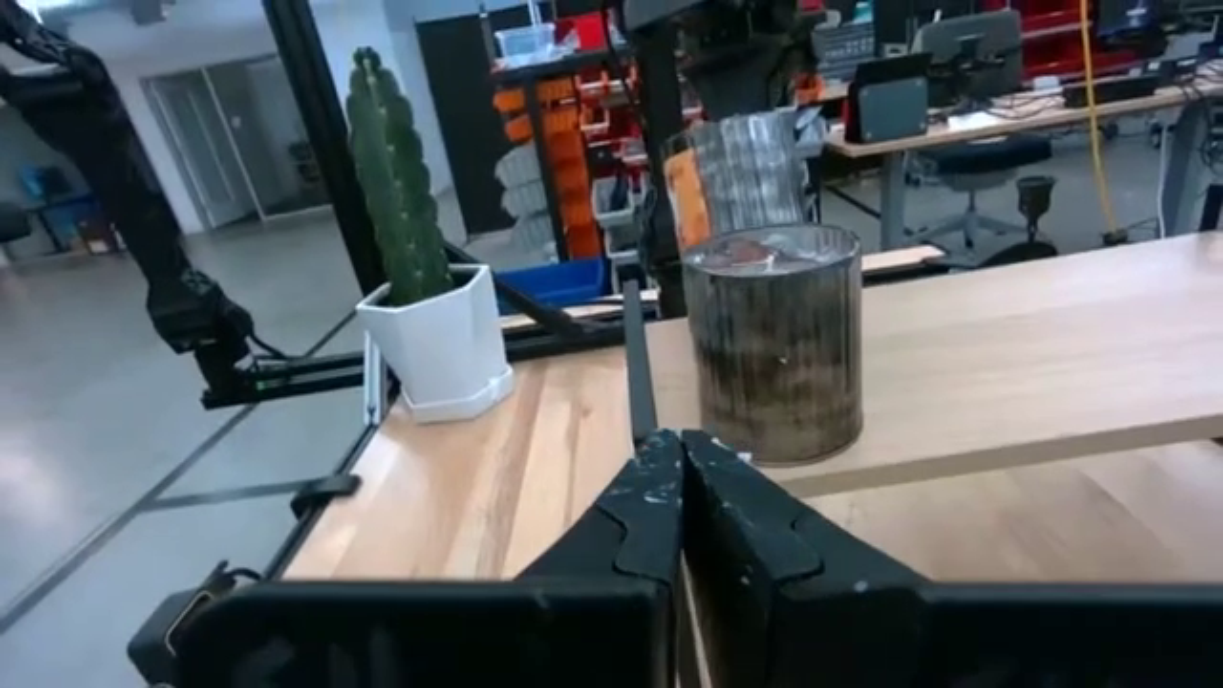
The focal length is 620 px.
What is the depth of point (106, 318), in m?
4.873
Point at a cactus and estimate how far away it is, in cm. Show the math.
Location: (388, 151)
Opposite edges: (364, 48), (421, 299)
Size in the image = sqrt((421 - 364)^2 + (299 - 48)^2) = 257 px
True size ≈ 24.2 cm
Distance = focal length * true size / size in the image = 620 * 24.2 / 257 = 58.4 cm
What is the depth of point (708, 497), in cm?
8.1
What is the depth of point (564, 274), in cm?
266.0
